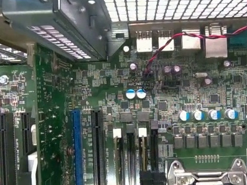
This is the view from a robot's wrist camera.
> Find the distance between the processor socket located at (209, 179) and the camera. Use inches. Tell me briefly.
Approximately 7.0 inches.
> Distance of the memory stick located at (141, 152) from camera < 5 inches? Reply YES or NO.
NO
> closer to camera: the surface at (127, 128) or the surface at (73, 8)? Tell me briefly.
It's the surface at (73, 8).
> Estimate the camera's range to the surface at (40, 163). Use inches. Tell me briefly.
About 4.9 inches.
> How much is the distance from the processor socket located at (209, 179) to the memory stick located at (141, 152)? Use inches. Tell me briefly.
They're about 2.5 inches apart.
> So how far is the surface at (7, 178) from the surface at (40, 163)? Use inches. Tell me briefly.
About 3.6 inches.
